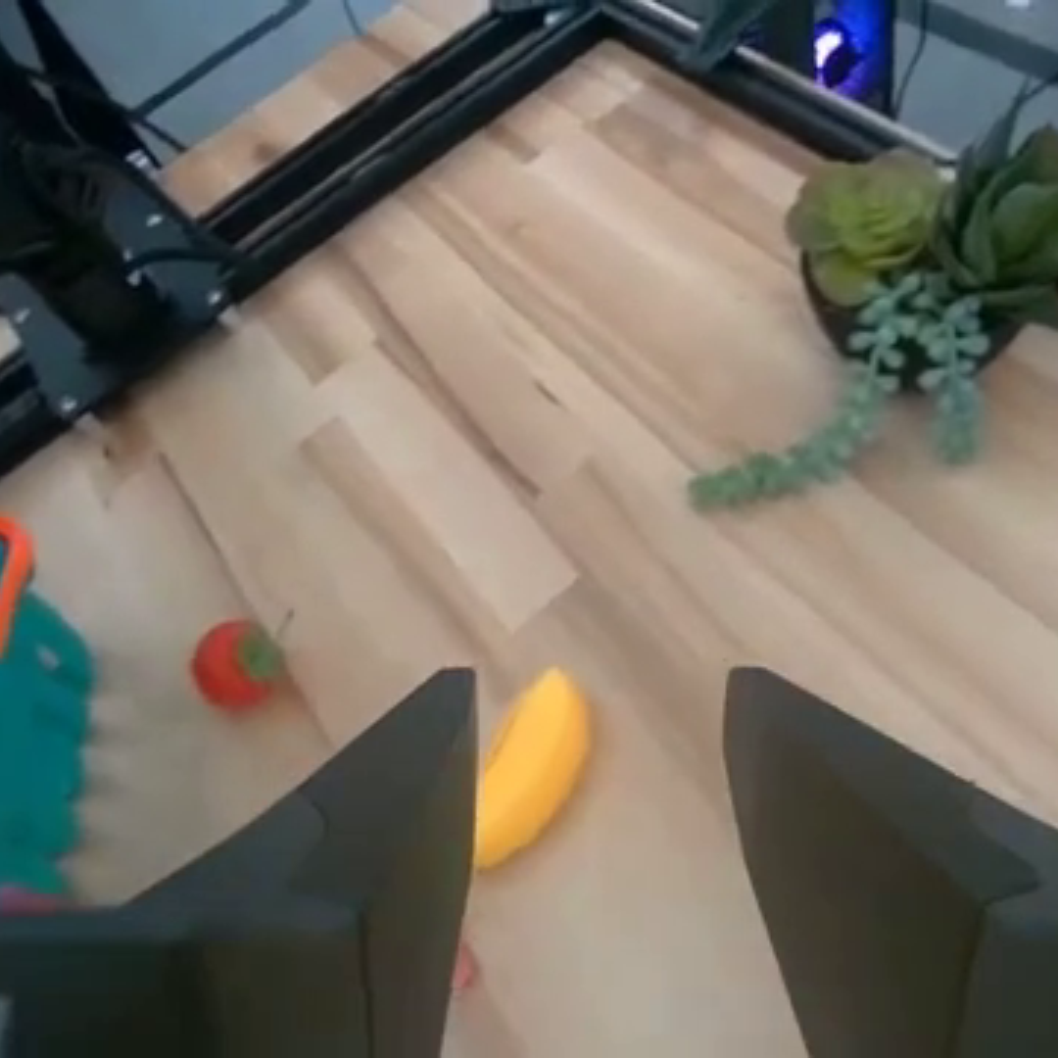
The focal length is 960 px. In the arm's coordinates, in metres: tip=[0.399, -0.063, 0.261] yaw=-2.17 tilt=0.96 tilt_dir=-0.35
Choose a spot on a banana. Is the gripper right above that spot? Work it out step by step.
Banana: at (542, 745)
Where the gripper would land: (810, 981)
Gap right in the image ≈ -0.086 m
Gap up in the image ≈ 0.083 m
Image right, in the arm's axes = (cos(yaw), sin(yaw)) = (cos(-2.17), sin(-2.17)) = (-0.564, -0.826)
Image up, in the arm's axes = (-sin(yaw), cos(yaw)) = (0.826, -0.564)
Move = gap right × image right + gap up × image up = -0.086 × (-0.564, -0.826) + 0.083 × (0.826, -0.564) = (0.117, 0.024) m
Goal = tip + move = (0.399, -0.063) + (0.117, 0.024) = (0.516, -0.039) m
Distance to move = √(0.117² + 0.024²) = 0.119 m
Lined up (within 0.02 m)? 0.119 ≥ 0.02, so no
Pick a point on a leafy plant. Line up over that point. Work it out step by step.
Leafy plant: at (862, 216)
Where the gripper would land: (810, 981)
Gap right in the image ≈ 0.068 m
Gap up in the image ≈ 0.274 m
Image right, in the arm's axes = (cos(yaw), sin(yaw)) = (cos(-2.17), sin(-2.17)) = (-0.564, -0.826)
Image up, in the arm's axes = (-sin(yaw), cos(yaw)) = (0.826, -0.564)
Move = gap right × image right + gap up × image up = 0.068 × (-0.564, -0.826) + 0.274 × (0.826, -0.564) = (0.188, -0.211) m
Goal = tip + move = (0.399, -0.063) + (0.188, -0.211) = (0.587, -0.274) m
Distance to move = √(0.188² + (-0.211)²) = 0.283 m
Already lined up (within 0.02 m)? 0.283 ≥ 0.02, so no
